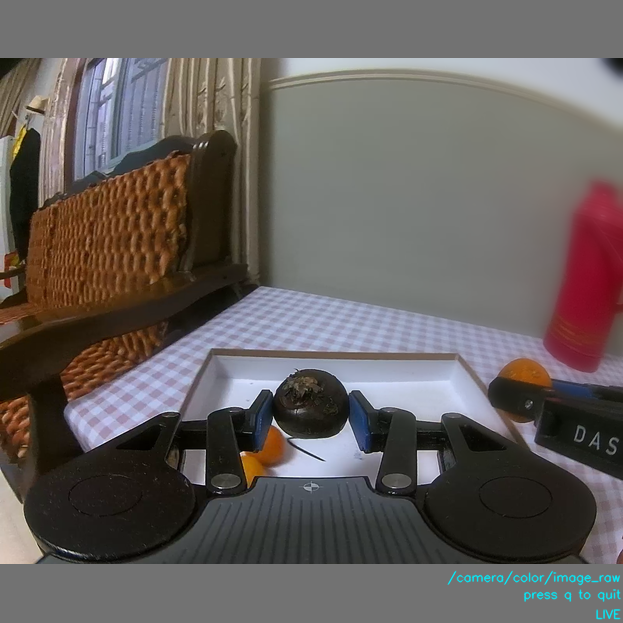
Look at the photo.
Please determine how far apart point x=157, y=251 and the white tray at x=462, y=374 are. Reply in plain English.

The straight-line distance between point x=157, y=251 and the white tray at x=462, y=374 is 652 mm.

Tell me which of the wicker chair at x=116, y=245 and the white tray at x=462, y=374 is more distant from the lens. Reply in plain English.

Of the wicker chair at x=116, y=245 and the white tray at x=462, y=374, the one sitting further away is the wicker chair.

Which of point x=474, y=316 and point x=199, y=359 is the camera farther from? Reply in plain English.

Measured from the camera, the farther of point x=474, y=316 and point x=199, y=359 is point x=474, y=316.

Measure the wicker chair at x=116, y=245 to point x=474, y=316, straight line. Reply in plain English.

The direct distance between the wicker chair at x=116, y=245 and point x=474, y=316 works out to 937 mm.

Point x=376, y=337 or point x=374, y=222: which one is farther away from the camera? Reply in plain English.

Of point x=376, y=337 and point x=374, y=222, the one with the larger depth is point x=374, y=222.

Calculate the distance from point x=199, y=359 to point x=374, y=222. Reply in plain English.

The distance of point x=199, y=359 from point x=374, y=222 is about 460 mm.

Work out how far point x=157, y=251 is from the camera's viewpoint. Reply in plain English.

The z-distance from the camera to point x=157, y=251 is 591 mm.

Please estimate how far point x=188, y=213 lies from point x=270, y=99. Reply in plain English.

The distance from point x=188, y=213 to point x=270, y=99 is 371 mm.

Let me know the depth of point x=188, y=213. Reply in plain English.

From where the picture was taken, point x=188, y=213 is about 578 mm away.

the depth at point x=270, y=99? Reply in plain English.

The scene depth at point x=270, y=99 is 572 mm.

